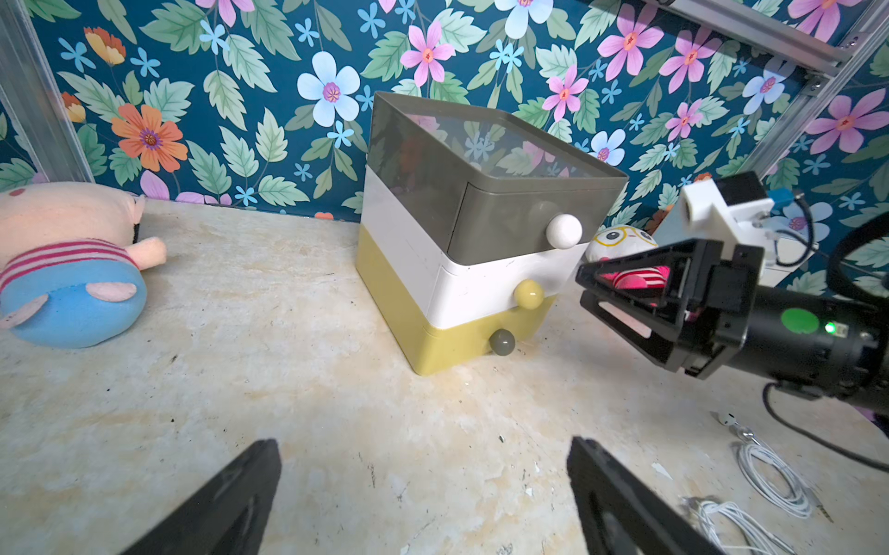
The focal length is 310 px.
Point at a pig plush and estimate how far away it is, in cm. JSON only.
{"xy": [72, 284], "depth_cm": 25.0}
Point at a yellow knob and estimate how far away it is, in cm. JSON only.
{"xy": [529, 292], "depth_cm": 30.5}
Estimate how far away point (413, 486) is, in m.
0.260
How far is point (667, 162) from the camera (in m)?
0.632
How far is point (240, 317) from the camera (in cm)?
34.2
